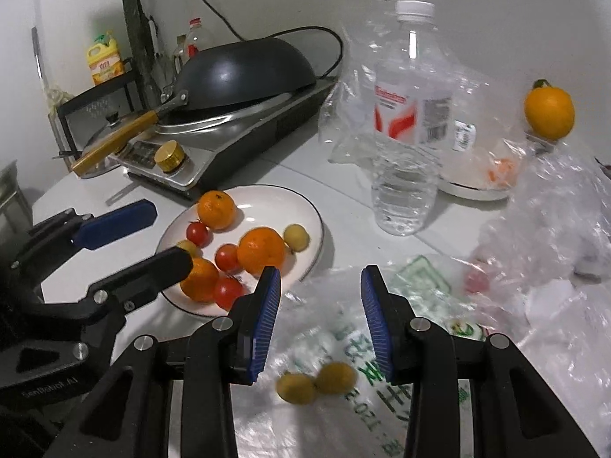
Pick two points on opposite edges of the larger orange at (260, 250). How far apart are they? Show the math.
Actual span ≈ 4.3 cm
Opposite edges: (238, 257), (284, 243)
Span in the image = √((284 - 238)² + (257 - 243)²) = 48 px
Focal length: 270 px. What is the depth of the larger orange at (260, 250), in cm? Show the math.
Depth = focal length × actual span / span in the image = 270 × 4.3 / 48 = 24.2 cm
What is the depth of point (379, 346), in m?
0.08
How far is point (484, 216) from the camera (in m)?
0.29
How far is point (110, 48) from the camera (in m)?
0.68
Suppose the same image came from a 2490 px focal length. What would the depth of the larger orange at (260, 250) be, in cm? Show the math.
Depth = focal length × actual span / span in the image = 2490 × 4.3 / 48 = 223.1 cm
